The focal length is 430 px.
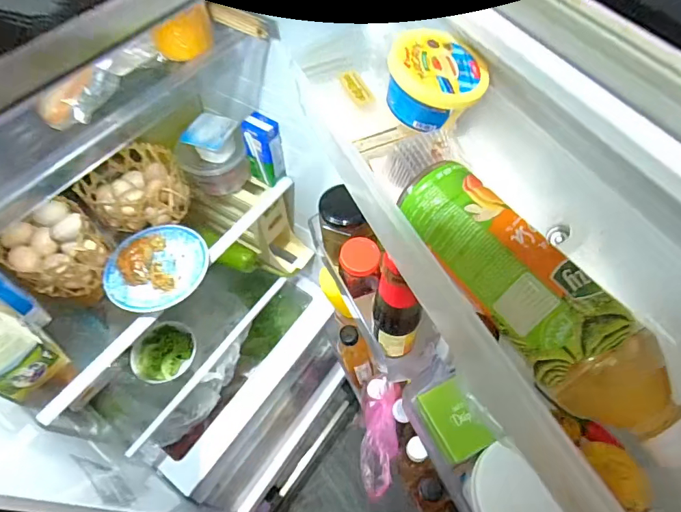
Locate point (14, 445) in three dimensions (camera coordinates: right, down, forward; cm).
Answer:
(-38.4, 22.2, 50.1)

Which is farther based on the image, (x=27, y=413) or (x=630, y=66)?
(x=27, y=413)

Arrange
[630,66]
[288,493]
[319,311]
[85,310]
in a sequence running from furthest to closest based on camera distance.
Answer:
[288,493] → [319,311] → [85,310] → [630,66]

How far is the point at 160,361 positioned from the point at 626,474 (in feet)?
2.347

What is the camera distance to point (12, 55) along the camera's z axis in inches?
6.12

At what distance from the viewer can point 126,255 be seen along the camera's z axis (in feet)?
2.038

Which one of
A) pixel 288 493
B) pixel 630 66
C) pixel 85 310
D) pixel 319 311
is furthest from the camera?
pixel 288 493

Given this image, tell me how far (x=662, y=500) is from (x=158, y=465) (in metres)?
0.820

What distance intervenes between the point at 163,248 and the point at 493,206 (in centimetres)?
54.0

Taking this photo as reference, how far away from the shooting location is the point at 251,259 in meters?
0.890

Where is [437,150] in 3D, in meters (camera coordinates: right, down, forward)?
(0.072, -0.079, 0.317)

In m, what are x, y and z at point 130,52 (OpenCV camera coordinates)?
(-0.255, -0.247, 0.517)

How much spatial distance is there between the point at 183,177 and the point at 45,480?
1.501ft

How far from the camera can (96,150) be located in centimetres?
42.1

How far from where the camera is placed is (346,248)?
0.495 meters

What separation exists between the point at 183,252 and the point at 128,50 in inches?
11.14

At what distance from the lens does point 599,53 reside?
22.6 centimetres

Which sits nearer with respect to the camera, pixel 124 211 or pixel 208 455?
pixel 124 211

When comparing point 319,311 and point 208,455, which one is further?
point 319,311

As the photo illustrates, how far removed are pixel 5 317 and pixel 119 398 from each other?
0.394 metres

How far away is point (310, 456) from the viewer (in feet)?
3.963

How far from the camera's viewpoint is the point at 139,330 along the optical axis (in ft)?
1.981

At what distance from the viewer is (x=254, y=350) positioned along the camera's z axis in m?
1.103
